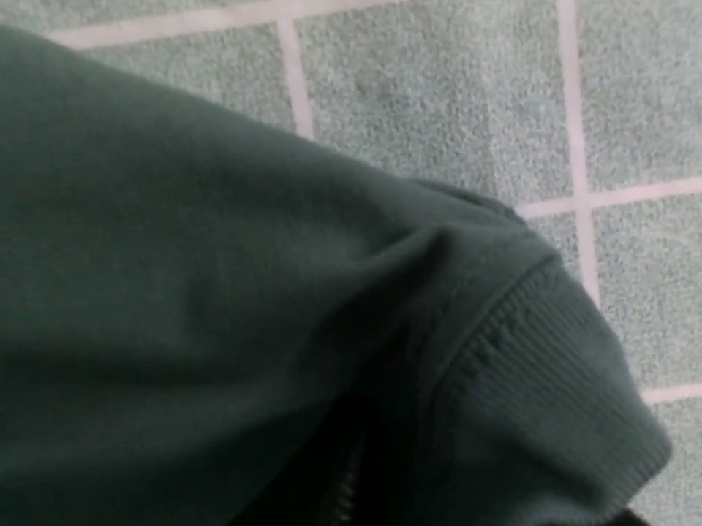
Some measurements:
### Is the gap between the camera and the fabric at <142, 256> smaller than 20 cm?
Yes.

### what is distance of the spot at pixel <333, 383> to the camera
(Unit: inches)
I'd say 4.3 in.

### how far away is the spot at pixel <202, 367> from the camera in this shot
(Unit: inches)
I'd estimate 4.4 in.

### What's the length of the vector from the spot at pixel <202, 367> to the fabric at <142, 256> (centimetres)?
Looks like 2.0 cm.

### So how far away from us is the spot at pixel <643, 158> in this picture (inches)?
It's roughly 4.6 in from the lens.

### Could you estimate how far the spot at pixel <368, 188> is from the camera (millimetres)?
That's 107 mm.

